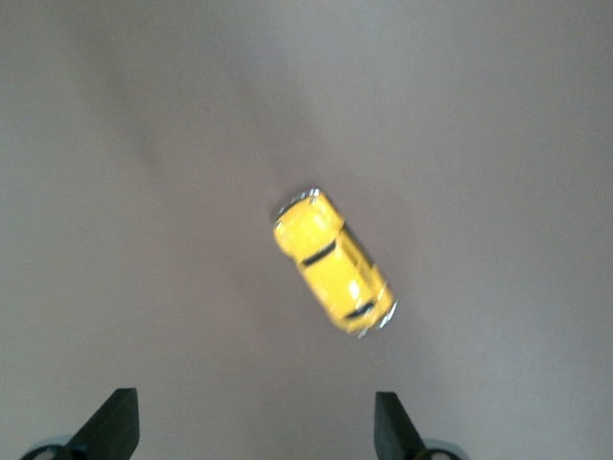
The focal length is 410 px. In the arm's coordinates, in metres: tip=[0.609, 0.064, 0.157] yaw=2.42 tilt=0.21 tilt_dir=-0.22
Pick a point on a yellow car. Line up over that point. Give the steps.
Yellow car: pixel (312, 235)
Where the gripper would land: (307, 286)
Offset right in the picture ≈ 0.007 m
Offset up in the picture ≈ 0.045 m
Picture right, in the arm's axes = (cos(yaw), sin(yaw)) = (cos(2.42), sin(2.42)) = (-0.751, 0.661)
Picture up, in the arm's axes = (-sin(yaw), cos(yaw)) = (-0.661, -0.751)
Move = offset right × picture right + offset up × picture up = 0.007 × (-0.751, 0.661) + 0.045 × (-0.661, -0.751) = (-0.035, -0.029) m
New position = tip + move = (0.609, 0.064) + (-0.035, -0.029) = (0.574, 0.035) m
Length of the move = √((-0.035)² + (-0.029)²) = 0.045 m
Lined up to begin with (within 0.02 m)? 0.045 ≥ 0.02, so no
